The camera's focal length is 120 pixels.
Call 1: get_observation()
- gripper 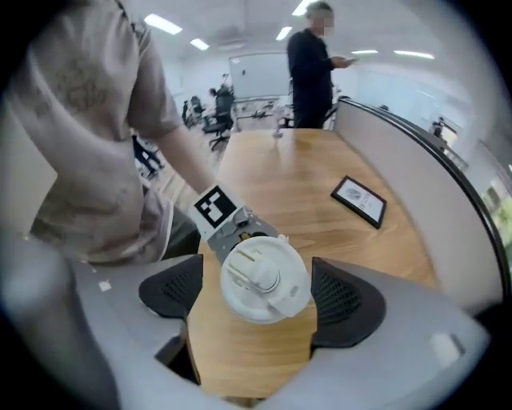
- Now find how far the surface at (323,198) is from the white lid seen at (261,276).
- Roughly 38.4 centimetres.
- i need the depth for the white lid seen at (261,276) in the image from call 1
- 9.0 centimetres, roughly.
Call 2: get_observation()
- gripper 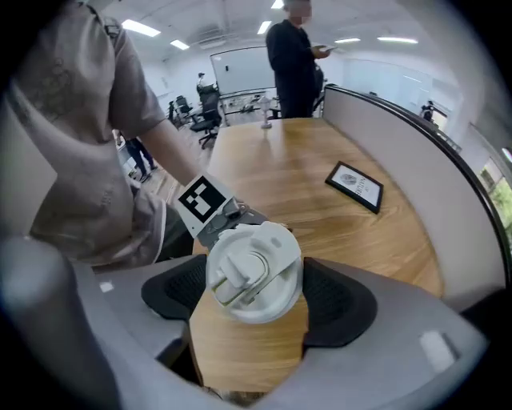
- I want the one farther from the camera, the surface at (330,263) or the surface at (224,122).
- The surface at (224,122) is the farther one.
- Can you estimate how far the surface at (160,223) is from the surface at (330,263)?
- Roughly 45.8 centimetres.
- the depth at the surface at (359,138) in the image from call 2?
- Roughly 50.0 centimetres from the viewpoint.
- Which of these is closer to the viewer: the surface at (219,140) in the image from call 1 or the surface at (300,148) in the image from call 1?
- Should be the surface at (300,148) in the image from call 1.
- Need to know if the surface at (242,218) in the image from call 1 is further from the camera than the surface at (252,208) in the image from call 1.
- Nope
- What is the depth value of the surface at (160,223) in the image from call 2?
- About 33.9 centimetres.
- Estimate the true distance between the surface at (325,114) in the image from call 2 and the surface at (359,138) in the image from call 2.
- Just about 38.6 centimetres.
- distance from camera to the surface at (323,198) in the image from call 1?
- The camera is 38.6 centimetres from the surface at (323,198) in the image from call 1.
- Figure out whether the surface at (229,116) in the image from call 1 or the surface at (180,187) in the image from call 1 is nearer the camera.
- The closer one is the surface at (180,187) in the image from call 1.
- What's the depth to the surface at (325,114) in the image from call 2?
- Estimated at 72.4 centimetres.
